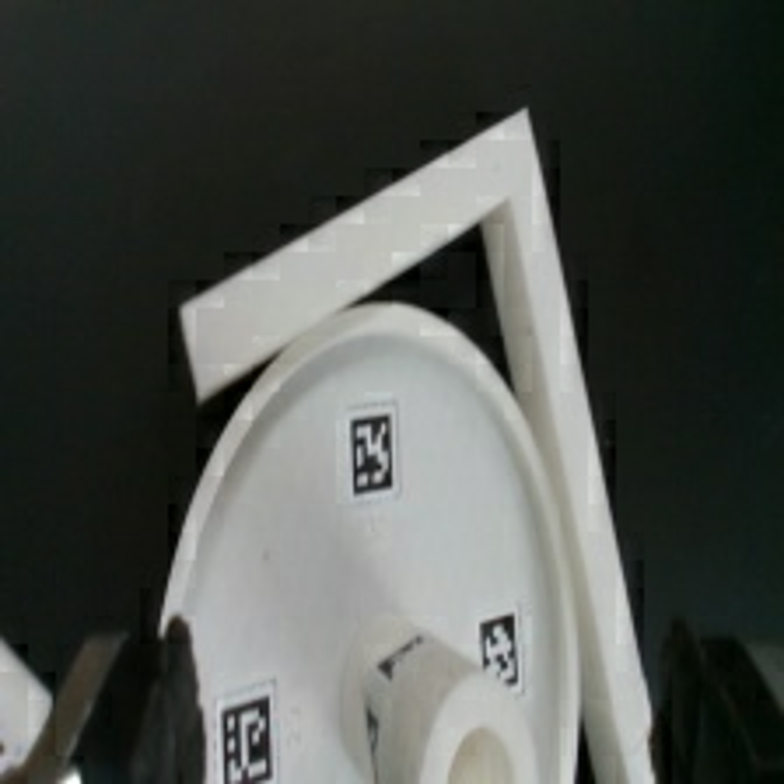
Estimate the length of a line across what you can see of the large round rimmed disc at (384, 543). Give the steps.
True span: about 17.4 cm
Opposite edges: (179, 547), (556, 541)
Span in the image = sqrt((556 - 179)^2 + (547 - 541)^2) = 377 px
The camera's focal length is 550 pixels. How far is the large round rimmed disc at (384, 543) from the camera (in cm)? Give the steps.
Depth = focal length * true span / span in the image = 550 * 17.4 / 377 = 25.4 cm
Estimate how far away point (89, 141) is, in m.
0.23
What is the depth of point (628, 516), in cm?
31.2
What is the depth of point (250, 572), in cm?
23.7
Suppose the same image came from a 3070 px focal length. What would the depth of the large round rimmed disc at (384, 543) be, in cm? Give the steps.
Depth = focal length * true span / span in the image = 3070 * 17.4 / 377 = 141.7 cm
